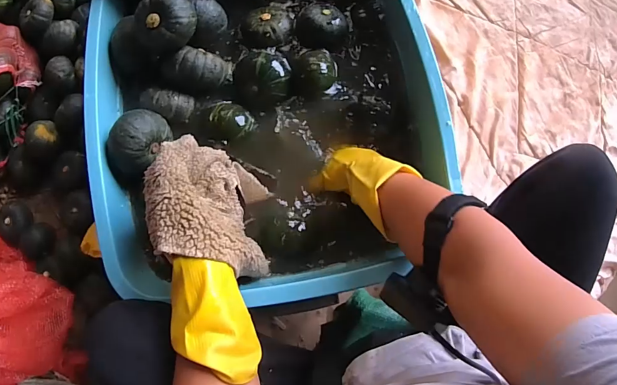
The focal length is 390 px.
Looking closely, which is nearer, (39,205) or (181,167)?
(181,167)

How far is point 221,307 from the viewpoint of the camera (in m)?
0.325

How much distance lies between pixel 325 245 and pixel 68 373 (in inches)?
24.15

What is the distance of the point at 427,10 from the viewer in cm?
78.2

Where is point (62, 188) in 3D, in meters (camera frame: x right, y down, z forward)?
(-0.523, -0.011, 0.702)

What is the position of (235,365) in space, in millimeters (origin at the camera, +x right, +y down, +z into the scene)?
(-62, 153, 310)

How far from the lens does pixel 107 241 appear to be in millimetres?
422

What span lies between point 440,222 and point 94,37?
0.509 metres

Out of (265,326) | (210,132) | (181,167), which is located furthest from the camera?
(265,326)

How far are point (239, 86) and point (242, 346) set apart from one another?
0.352 meters

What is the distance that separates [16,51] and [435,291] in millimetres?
918

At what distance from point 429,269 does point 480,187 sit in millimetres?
498

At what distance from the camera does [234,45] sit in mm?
539

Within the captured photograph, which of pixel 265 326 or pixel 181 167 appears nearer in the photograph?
pixel 181 167

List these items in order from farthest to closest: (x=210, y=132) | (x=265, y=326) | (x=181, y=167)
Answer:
(x=265, y=326), (x=210, y=132), (x=181, y=167)

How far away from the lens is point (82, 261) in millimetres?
659

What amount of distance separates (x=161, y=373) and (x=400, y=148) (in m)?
0.410

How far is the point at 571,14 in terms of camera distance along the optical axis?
815 millimetres

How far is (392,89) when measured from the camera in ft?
1.719

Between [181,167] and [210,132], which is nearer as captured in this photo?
[181,167]

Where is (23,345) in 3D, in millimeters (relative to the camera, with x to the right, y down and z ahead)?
(-547, 300, 551)

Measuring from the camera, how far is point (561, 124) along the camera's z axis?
0.772 metres

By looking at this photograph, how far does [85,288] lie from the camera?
65.9 cm
